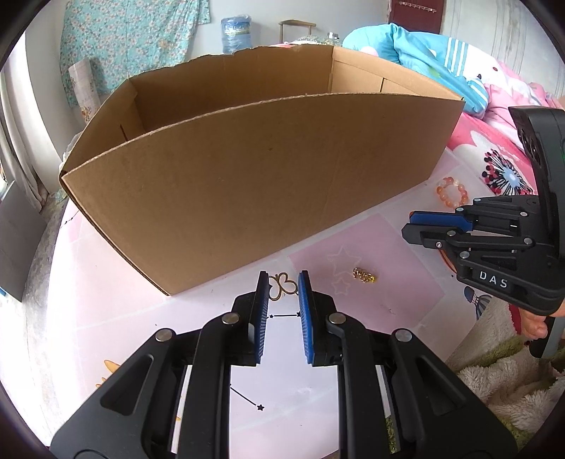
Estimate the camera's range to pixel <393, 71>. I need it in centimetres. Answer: Maybe 18.9 centimetres.
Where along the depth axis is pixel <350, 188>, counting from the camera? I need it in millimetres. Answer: Approximately 141 millimetres.
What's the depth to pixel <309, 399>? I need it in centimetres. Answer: Approximately 9.7 centimetres.
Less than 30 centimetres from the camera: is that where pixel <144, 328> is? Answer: Yes.
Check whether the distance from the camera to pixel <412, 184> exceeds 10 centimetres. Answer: Yes.
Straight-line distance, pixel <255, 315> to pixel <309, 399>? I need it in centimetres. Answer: 7.5 centimetres or so.
